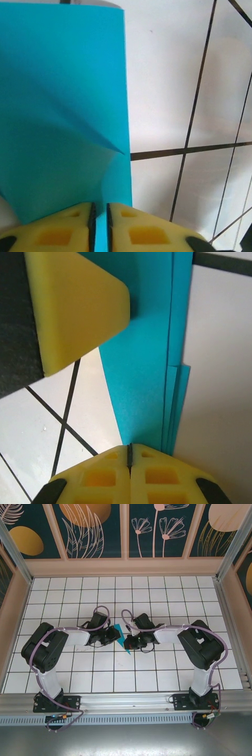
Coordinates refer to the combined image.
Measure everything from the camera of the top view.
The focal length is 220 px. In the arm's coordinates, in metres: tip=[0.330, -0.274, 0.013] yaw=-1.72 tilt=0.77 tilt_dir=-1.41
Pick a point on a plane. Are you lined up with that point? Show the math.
Plane: at (42, 108)
Going straight down, the gripper lands at: (99, 211)
Error right in the picture ≈ -0.022 m
Error up in the picture ≈ 0.046 m
Picture right, in the arm's axes = (cos(yaw), sin(yaw)) = (cos(-1.72), sin(-1.72)) = (-0.149, -0.989)
Picture up, in the arm's axes = (-sin(yaw), cos(yaw)) = (0.989, -0.149)
Move = error right × picture right + error up × picture up = -0.022 × (-0.149, -0.989) + 0.046 × (0.989, -0.149) = (0.049, 0.015) m
Target = tip + move = (0.330, -0.274) + (0.049, 0.015) = (0.379, -0.259) m
Distance to move = √(0.049² + 0.015²) = 0.051 m
Lined up (within 0.02 m)? 0.051 ≥ 0.02, so no
